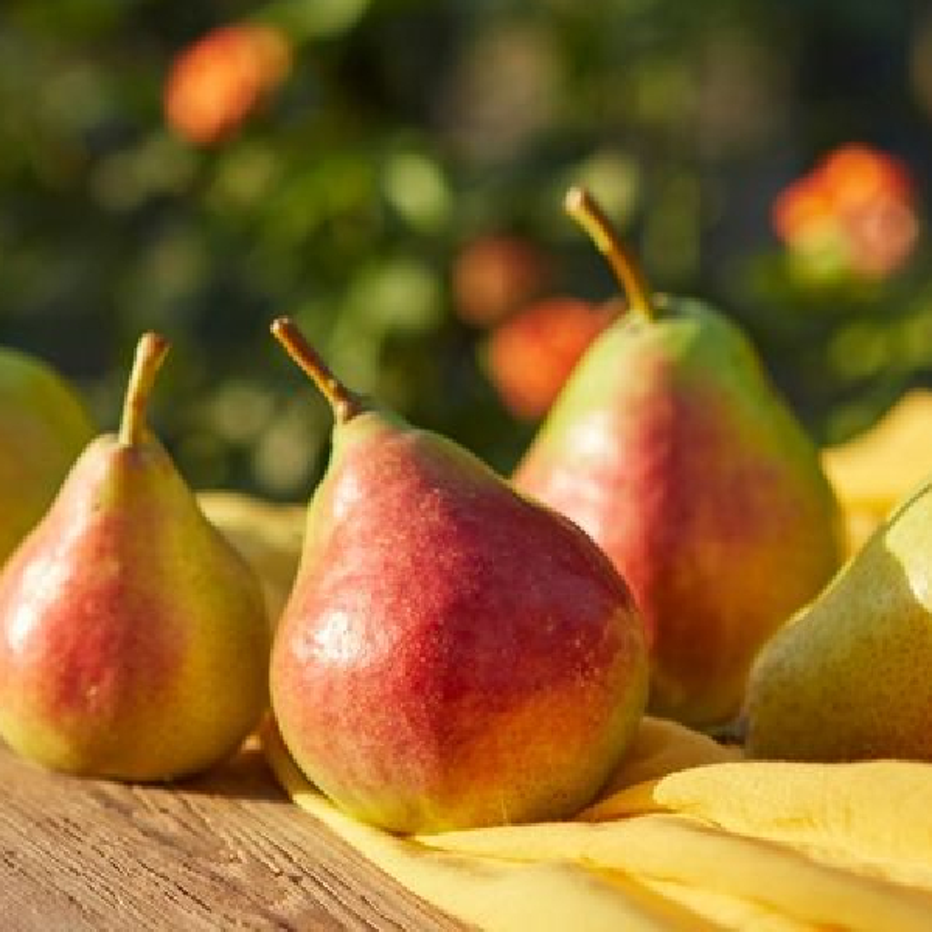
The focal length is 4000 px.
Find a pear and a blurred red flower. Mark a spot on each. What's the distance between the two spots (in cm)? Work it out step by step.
Pear: at (687, 486), depth ≈ 89.1 cm
Blurred red flower: at (850, 213), depth ≈ 147.2 cm
Difference in the image plane ≈ 13.4 cm
Depth difference = 147.2 − 89.1 = 58.1 cm
Total distance = √(difference in the image plane² + depth difference²) = √(13.4² + 58.1²) = 59.6 cm
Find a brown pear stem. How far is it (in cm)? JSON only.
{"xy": [611, 249], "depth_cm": 89.7}
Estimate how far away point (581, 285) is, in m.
1.728
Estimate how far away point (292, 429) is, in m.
1.711
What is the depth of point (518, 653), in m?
0.789
